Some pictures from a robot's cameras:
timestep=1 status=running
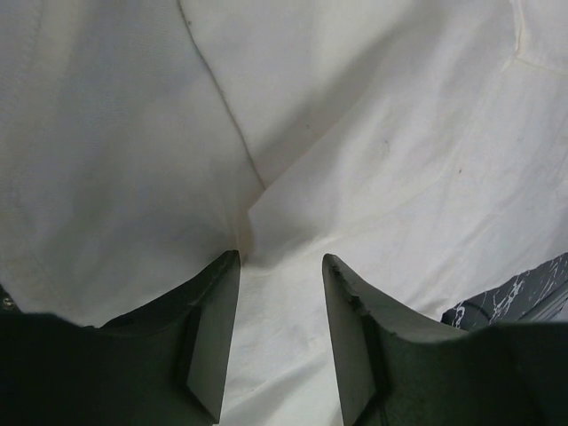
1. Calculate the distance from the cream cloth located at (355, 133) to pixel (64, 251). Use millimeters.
roughly 121 mm
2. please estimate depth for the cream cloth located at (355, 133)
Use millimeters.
I'd say 152 mm.
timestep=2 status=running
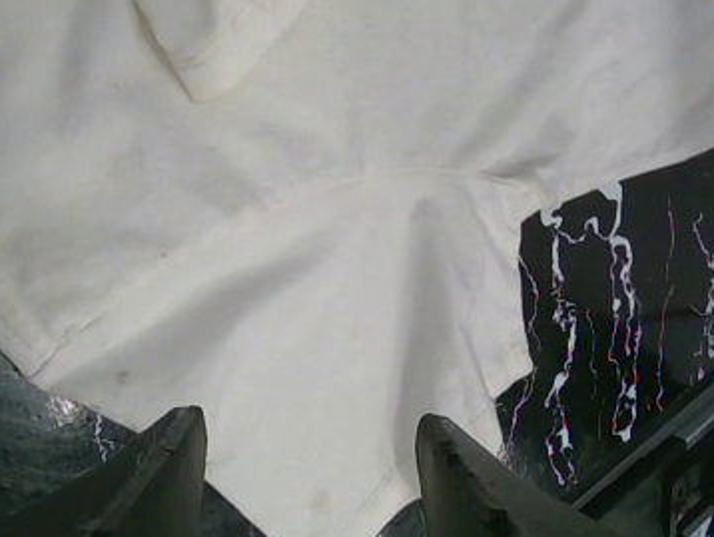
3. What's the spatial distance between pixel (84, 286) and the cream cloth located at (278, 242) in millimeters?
Roughly 72 mm.
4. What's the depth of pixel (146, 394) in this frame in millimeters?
The camera is 256 mm from pixel (146, 394).
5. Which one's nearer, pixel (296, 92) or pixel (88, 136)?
Pixel (88, 136) is nearer the lens.
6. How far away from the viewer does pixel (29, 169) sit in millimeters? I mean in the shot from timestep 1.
It's 100 mm away.
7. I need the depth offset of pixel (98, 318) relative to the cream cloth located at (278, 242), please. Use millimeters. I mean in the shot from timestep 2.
Close to -39 mm.
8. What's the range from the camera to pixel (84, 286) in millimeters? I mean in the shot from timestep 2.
Around 232 mm.
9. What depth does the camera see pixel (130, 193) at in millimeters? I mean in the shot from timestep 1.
117 mm.
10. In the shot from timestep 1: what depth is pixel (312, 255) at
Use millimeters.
181 mm or so.
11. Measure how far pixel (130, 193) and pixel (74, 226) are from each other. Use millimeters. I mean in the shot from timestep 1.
Roughly 20 mm.
